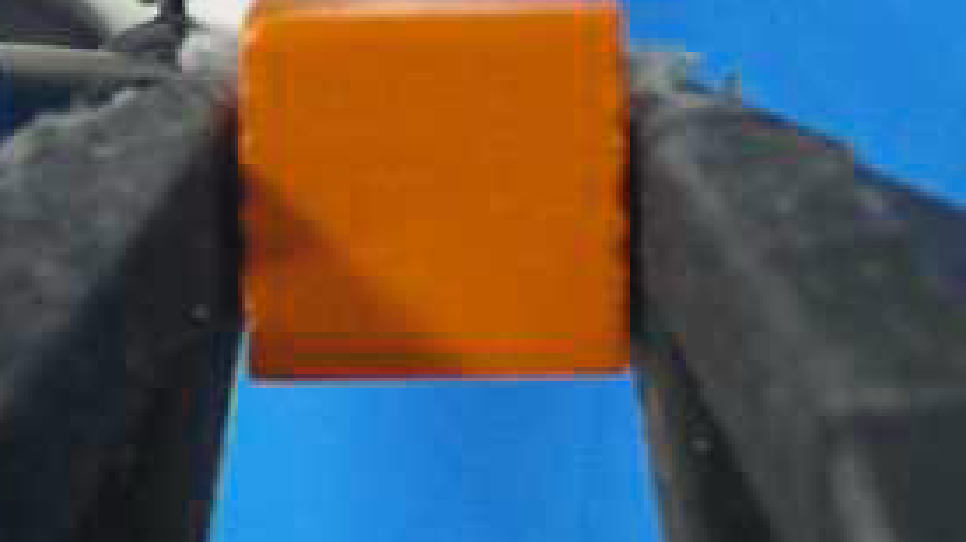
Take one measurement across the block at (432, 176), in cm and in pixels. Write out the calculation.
Real size: about 2.2 cm
Edges: (246, 176), (624, 176)
Size in pixels = 624 - 246 = 378 px
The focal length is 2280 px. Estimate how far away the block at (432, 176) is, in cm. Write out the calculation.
Distance = focal length * real size / size in pixels = 2280 * 2.2 / 378 = 13.3 cm
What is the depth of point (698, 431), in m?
0.128
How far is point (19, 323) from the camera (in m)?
0.103
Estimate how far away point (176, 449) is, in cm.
13.2
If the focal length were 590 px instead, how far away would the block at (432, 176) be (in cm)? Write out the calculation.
Distance = focal length * real size / size in pixels = 590 * 2.2 / 378 = 3.4 cm
